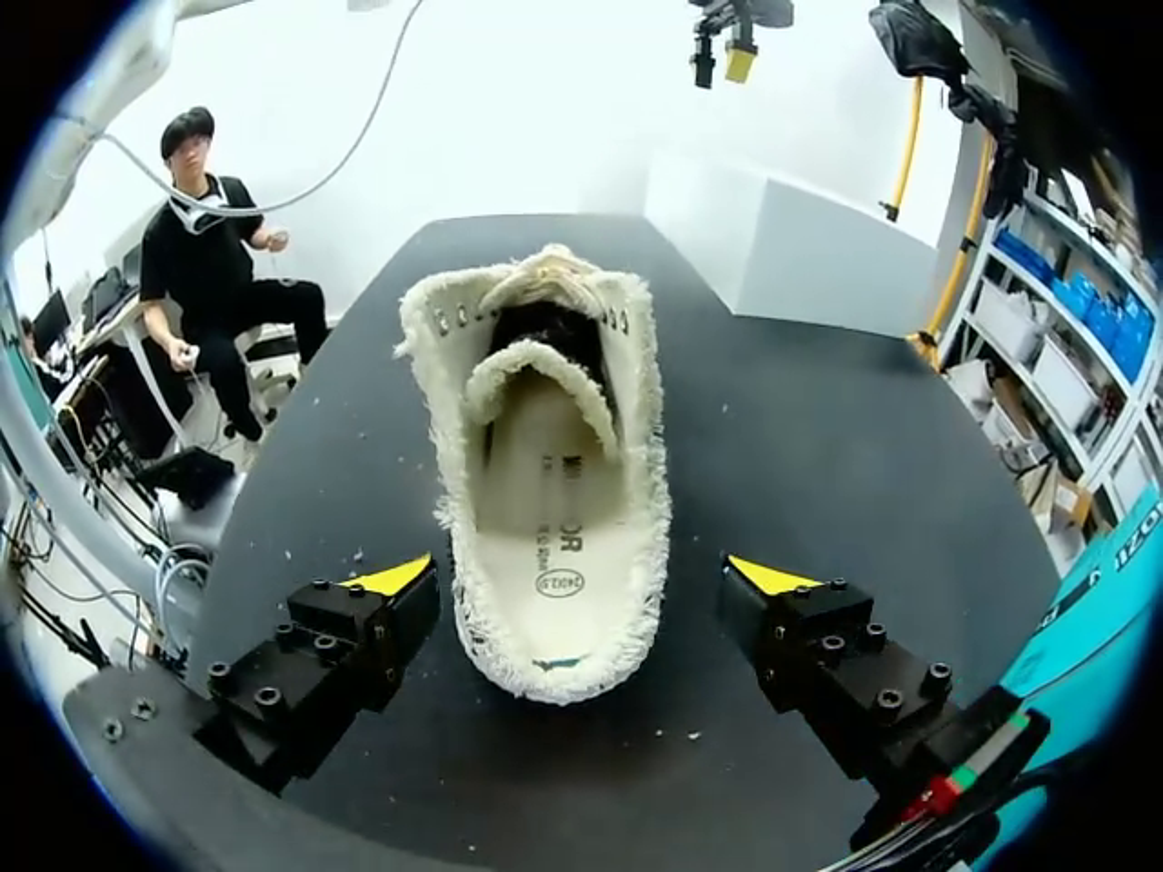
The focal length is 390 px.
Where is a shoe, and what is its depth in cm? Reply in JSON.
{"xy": [531, 467], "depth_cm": 16.4}
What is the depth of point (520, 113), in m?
1.030
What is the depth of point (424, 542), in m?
0.163
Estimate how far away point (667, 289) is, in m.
0.372
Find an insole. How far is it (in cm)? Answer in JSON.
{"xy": [555, 544], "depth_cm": 14.2}
